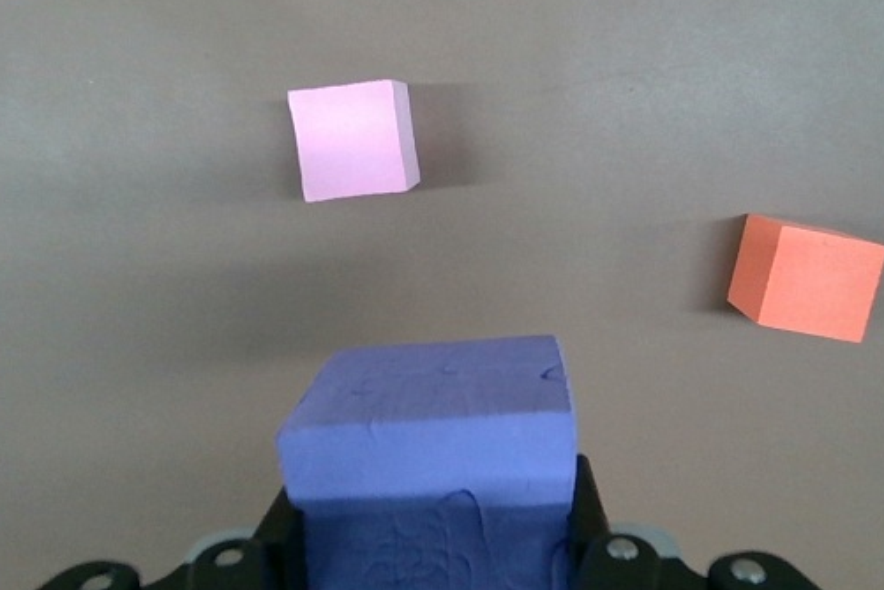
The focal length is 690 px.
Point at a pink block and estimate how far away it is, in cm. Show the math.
Location: (355, 140)
Endpoints: (347, 85), (360, 194)
Apparent size = √((360 - 347)² + (194 - 85)²) = 110 px
Physical size ≈ 6.0 cm
Depth = focal length · physical size / apparent size = 690 · 6.0 / 110 = 37.6 cm
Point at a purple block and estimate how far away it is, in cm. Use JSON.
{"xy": [431, 444], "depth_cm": 12.4}
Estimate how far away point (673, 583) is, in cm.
11.2
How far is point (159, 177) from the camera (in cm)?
44.6
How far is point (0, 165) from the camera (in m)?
0.446
